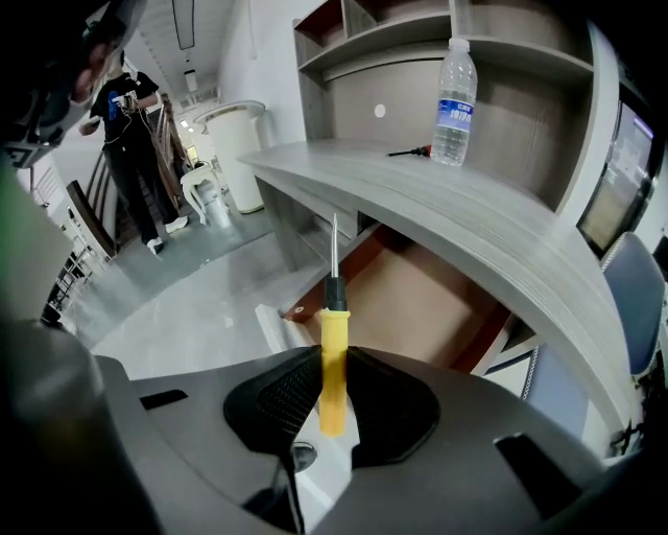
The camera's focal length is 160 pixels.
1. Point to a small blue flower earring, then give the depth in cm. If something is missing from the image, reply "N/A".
N/A
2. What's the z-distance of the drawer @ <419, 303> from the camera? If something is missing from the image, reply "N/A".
19.1 centimeters.
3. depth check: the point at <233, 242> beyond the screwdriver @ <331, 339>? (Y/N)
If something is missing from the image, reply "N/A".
Y.
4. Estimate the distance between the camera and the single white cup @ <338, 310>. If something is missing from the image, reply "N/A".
N/A
